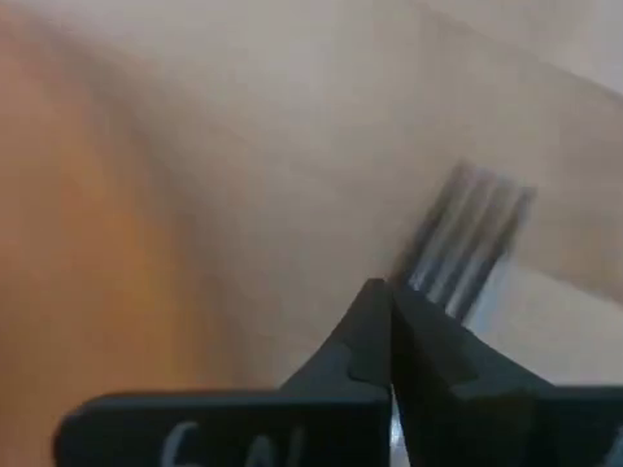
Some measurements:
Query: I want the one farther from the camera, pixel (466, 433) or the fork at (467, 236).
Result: That would be the fork at (467, 236).
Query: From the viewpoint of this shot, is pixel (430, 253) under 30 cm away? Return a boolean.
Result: true
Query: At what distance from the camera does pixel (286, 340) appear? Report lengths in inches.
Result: The camera is 4.5 in from pixel (286, 340).
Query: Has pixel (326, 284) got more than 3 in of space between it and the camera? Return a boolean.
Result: true
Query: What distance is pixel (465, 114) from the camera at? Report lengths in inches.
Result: I'd estimate 3.9 in.
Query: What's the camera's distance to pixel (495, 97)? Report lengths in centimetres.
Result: Depth: 9.7 cm.
